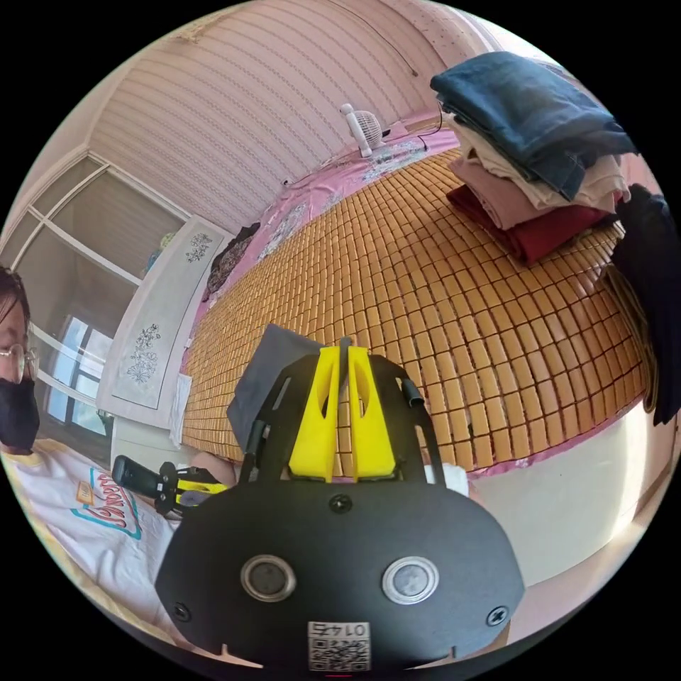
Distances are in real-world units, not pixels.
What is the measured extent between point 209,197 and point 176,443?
2.104m

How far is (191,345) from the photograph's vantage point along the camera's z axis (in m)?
1.136

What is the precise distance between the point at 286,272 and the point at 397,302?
1.507 ft

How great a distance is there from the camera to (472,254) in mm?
274

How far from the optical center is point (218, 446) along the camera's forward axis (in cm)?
50.5

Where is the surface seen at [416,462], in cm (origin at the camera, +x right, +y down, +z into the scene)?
(2.6, 3.9, 5.7)

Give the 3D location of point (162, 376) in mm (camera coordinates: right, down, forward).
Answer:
(-1192, 206, 1020)

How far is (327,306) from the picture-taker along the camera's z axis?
1.430ft

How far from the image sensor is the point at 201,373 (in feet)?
2.660

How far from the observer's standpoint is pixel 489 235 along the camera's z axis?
26.1 cm

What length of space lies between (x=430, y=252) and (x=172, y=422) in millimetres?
1342

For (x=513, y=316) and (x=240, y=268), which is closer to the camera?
(x=513, y=316)

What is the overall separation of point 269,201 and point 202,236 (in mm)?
740

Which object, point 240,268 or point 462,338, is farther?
point 240,268

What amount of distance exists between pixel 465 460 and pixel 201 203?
2.518 metres

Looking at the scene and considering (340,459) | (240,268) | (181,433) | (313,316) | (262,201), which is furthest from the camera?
(262,201)

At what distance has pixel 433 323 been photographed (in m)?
0.281

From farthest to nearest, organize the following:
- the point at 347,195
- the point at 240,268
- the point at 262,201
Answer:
the point at 262,201
the point at 240,268
the point at 347,195

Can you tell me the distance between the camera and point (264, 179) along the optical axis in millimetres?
1351

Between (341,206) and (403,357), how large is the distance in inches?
24.69

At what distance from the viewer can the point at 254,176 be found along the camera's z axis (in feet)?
4.294

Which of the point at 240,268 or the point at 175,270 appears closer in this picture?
the point at 240,268

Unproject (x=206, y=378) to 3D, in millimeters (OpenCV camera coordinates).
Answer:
(-567, 140, 737)
